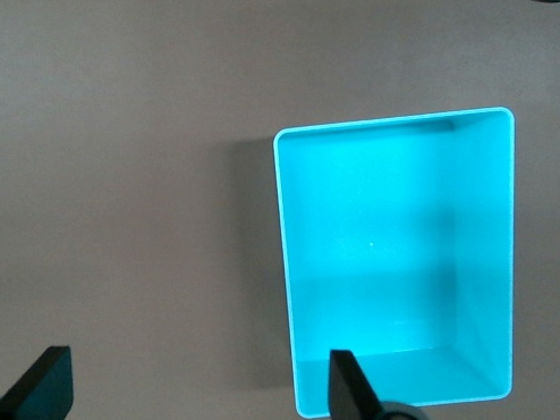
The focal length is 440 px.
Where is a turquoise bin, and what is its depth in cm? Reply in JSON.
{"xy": [395, 206], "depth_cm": 53.8}
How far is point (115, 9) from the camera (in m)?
0.504
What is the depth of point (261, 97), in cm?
51.9
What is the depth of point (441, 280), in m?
0.551
